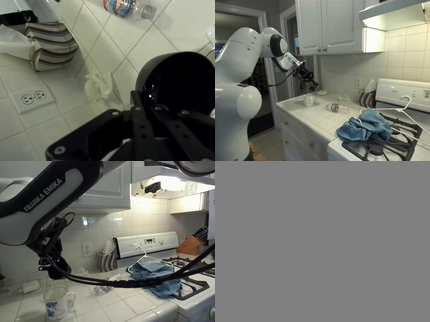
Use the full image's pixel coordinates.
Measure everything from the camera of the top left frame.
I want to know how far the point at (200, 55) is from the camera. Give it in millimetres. approx. 159 mm
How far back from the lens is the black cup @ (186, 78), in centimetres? approx. 19.4 cm
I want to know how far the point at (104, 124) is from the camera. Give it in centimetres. approx. 10.7 cm
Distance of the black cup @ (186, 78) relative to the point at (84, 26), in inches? approx. 16.1 in
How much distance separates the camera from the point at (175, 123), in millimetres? approx. 100 mm
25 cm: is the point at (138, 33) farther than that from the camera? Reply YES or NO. YES
